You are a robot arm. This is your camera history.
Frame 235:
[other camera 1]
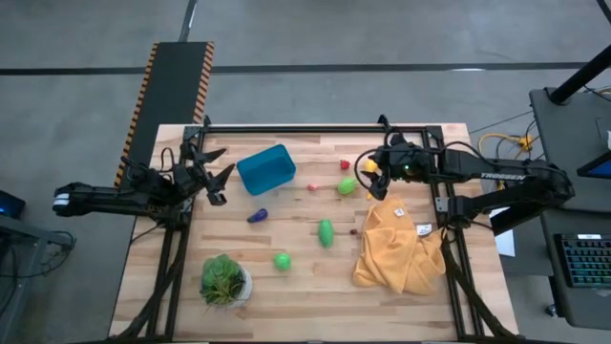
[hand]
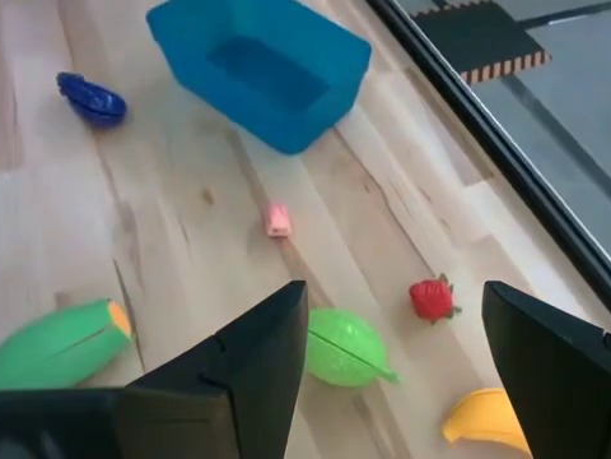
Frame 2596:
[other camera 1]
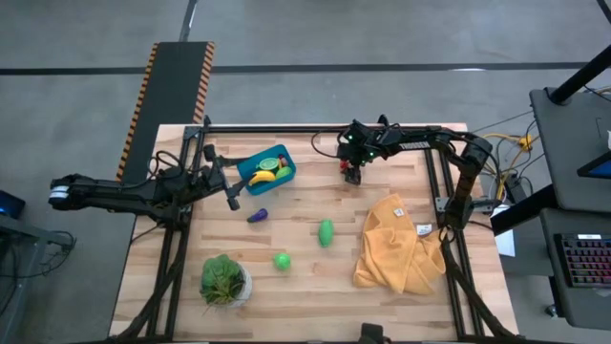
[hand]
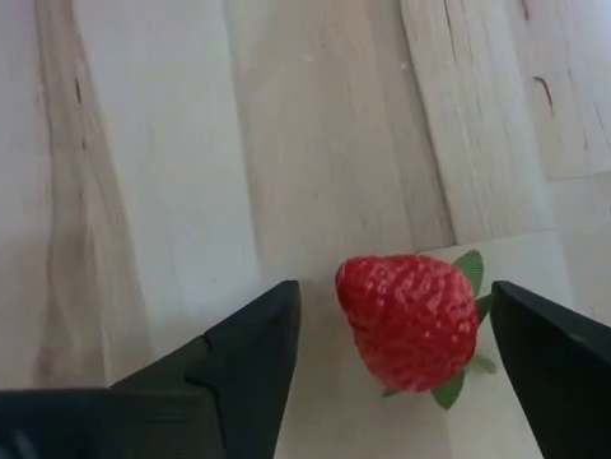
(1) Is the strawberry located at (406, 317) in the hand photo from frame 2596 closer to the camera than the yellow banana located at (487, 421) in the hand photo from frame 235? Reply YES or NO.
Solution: YES.
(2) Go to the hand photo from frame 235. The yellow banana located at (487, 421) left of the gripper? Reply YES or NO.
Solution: NO.
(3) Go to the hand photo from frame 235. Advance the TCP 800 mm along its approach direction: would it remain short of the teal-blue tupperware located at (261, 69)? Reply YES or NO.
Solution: NO.
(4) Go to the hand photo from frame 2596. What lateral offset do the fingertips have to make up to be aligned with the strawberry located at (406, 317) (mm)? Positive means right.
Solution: -2
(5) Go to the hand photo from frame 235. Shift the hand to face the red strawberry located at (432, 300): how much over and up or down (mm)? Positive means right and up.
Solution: [+39, -108]
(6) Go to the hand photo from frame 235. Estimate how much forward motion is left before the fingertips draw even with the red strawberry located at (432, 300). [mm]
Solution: 183
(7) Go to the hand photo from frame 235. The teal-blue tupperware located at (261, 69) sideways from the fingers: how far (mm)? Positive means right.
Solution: -127
